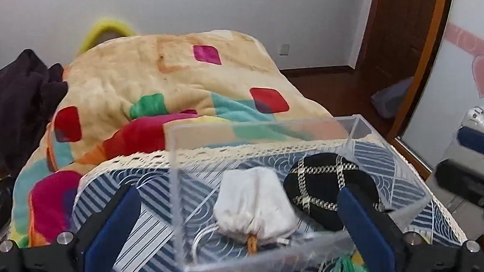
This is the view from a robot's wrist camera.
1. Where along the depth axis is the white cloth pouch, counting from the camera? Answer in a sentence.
The estimated depth of the white cloth pouch from the camera is 21.9 cm.
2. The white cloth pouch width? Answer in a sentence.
Width-wise, the white cloth pouch comes in at 7.2 cm.
